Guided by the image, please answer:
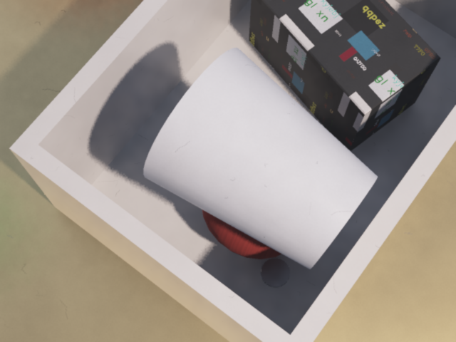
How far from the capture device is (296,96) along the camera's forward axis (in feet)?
1.872

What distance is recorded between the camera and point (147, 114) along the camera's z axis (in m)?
0.557

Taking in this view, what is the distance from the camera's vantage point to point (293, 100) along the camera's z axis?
0.417 meters

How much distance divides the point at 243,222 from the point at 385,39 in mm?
178

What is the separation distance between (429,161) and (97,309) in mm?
246

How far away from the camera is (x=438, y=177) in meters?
0.553

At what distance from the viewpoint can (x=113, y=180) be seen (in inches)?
21.62

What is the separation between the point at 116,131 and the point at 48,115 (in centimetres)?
9.1

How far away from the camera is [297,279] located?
52.6 cm

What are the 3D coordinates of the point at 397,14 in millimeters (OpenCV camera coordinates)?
(113, -105, 509)

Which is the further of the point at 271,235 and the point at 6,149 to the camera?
the point at 6,149

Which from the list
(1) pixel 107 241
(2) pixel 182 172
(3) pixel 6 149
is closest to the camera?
(2) pixel 182 172

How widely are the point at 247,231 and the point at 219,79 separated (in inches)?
3.32

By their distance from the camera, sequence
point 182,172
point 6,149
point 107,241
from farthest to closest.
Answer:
point 6,149, point 107,241, point 182,172

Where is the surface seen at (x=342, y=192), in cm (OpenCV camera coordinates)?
(5.9, 1.1, 39.0)

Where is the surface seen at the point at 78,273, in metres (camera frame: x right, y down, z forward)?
(-0.104, 0.072, 0.530)

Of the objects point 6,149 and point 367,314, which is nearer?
point 367,314

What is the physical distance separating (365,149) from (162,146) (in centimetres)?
21.1

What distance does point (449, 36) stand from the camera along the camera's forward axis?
587mm

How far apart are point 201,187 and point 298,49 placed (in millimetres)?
156

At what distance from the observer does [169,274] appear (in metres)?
0.424

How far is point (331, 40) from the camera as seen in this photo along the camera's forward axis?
503mm

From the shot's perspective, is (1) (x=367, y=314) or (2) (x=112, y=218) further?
(1) (x=367, y=314)
